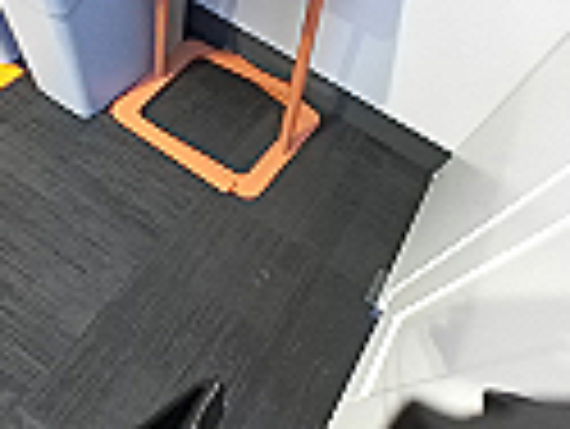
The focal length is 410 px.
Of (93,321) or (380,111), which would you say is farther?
(380,111)

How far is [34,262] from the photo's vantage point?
0.878 meters

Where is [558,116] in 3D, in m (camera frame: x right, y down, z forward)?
(0.461, -0.165, 0.704)

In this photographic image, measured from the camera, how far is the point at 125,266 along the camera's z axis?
924 mm

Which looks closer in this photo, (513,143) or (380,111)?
(513,143)

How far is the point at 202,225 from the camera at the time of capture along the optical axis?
102.1 centimetres

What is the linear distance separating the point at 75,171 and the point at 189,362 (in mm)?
554

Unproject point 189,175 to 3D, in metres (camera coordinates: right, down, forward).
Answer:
(-0.255, -0.103, 1.082)

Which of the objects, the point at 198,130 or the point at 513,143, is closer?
the point at 513,143

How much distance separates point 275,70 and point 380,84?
1.107ft

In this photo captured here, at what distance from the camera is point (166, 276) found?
3.073 feet

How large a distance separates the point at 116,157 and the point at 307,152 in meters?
0.535

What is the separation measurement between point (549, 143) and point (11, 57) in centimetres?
129.0

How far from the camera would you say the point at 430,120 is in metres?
1.200

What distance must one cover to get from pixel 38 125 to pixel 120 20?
0.346 metres

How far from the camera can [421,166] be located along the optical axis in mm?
1316

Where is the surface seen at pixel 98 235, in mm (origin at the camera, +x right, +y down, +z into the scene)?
(-439, 48, 945)

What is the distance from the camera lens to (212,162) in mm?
1116

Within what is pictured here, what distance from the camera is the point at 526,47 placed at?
0.964m

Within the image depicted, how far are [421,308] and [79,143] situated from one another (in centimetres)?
91.3

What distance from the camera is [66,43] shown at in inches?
34.77
